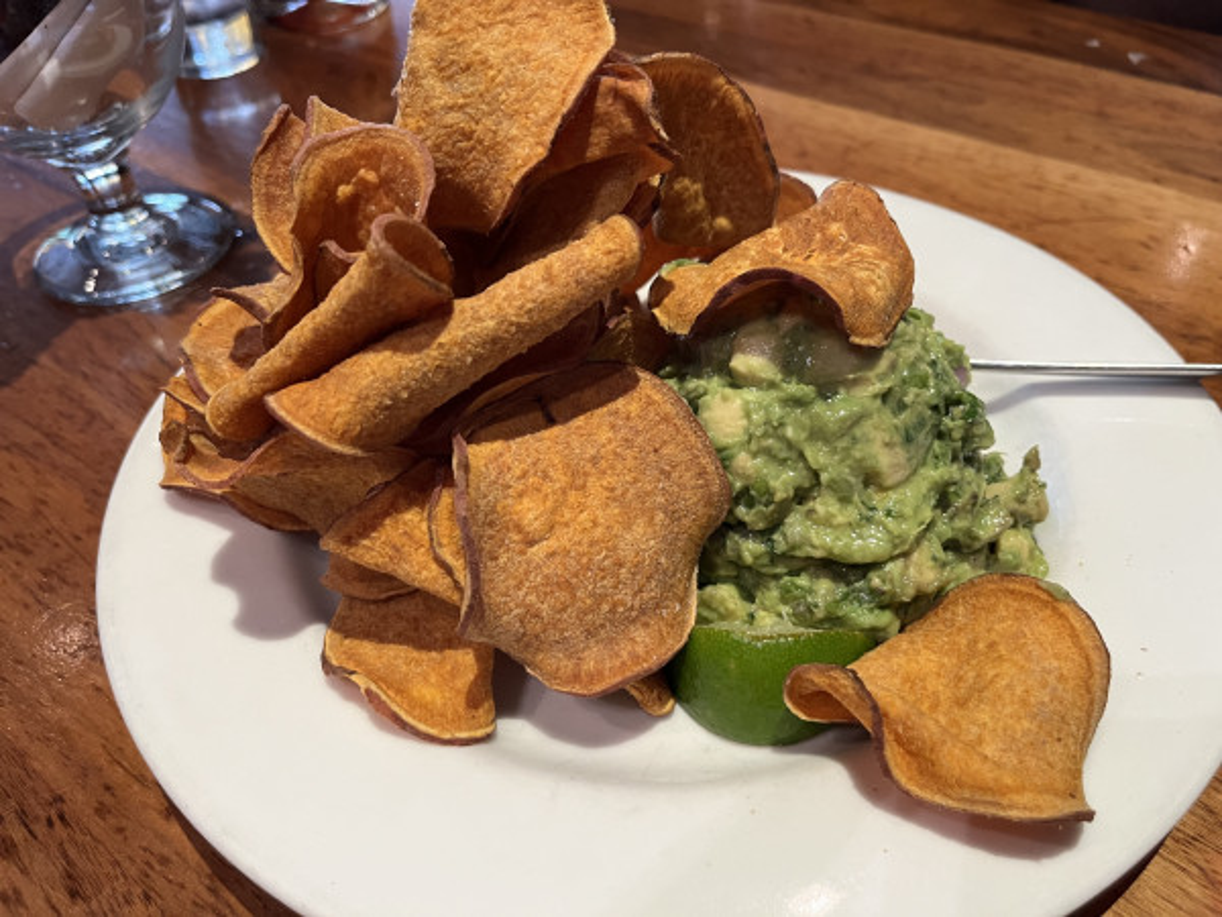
the glass base located at x=135, y=249 range from camera (mm)	556
estimated depth of the lime wedge located at x=754, y=677 (mm)	344
the sweet potato chip located at x=455, y=347 long side (mm)	79
